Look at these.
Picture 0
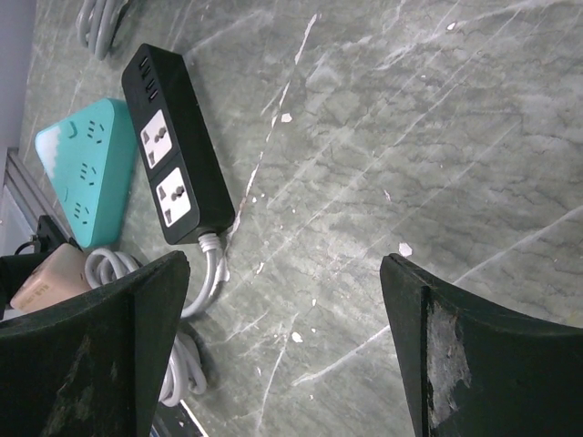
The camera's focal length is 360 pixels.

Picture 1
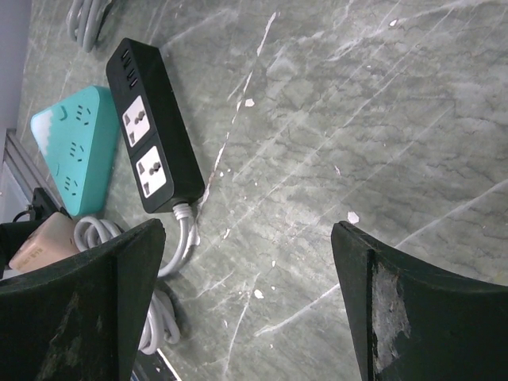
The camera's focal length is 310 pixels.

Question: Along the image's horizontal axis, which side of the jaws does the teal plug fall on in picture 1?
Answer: Left.

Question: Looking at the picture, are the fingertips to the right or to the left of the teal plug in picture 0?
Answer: Right.

